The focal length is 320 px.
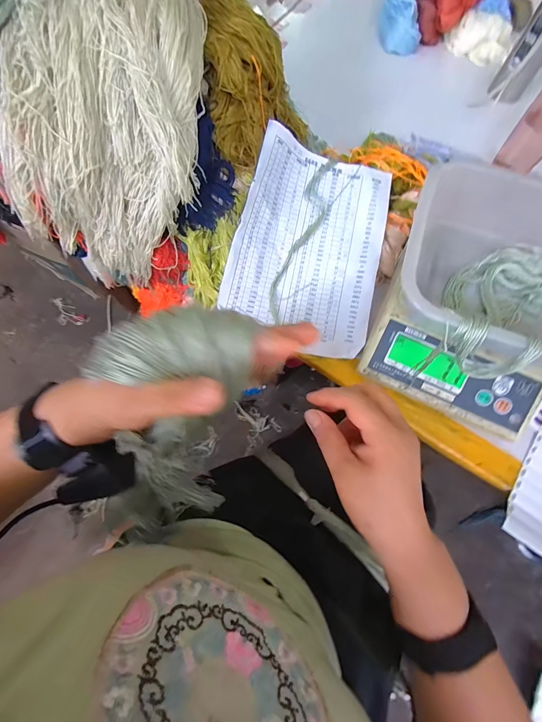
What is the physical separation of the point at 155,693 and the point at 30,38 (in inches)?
20.75

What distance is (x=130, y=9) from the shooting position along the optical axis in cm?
29.9

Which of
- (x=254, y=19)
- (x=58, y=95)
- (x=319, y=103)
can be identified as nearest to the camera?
(x=58, y=95)

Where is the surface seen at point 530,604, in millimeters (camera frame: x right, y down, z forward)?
(749, 703, 974)

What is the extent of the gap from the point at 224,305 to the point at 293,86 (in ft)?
2.438

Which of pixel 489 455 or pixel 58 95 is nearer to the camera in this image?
pixel 58 95

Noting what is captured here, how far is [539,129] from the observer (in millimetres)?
505

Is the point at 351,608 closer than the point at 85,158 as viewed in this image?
No

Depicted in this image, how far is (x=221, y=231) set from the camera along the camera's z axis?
430mm

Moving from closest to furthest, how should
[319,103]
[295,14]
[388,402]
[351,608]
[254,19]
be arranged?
[388,402]
[254,19]
[351,608]
[295,14]
[319,103]

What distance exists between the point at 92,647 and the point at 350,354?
365 mm

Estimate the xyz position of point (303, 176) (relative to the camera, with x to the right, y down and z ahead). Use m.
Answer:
(0.047, -0.270, 0.466)

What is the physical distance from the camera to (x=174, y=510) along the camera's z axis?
459 mm

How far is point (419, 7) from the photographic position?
2.119 ft

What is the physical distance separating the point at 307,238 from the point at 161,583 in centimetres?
42.4

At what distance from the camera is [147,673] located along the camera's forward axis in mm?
178

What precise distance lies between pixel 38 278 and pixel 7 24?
0.979 m

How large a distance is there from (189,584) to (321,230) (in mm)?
436

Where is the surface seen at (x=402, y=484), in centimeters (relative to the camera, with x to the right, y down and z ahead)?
(10.2, 9.6, 25.8)

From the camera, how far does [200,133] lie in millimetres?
364

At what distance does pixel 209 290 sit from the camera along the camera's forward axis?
45.2 cm

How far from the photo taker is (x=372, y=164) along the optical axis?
501 millimetres
